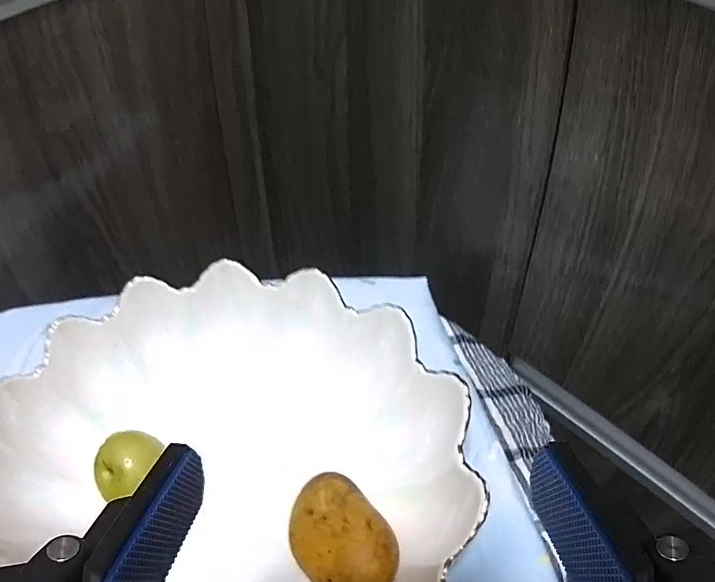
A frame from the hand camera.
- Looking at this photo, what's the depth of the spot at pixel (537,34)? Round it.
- That's 25 centimeters.
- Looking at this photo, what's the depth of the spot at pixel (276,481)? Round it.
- That's 27 centimeters.
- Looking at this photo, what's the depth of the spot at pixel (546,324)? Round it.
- That's 36 centimeters.
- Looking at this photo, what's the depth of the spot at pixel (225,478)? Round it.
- That's 27 centimeters.
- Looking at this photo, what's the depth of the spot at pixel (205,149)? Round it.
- That's 54 centimeters.
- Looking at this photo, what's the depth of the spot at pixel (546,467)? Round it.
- That's 10 centimeters.
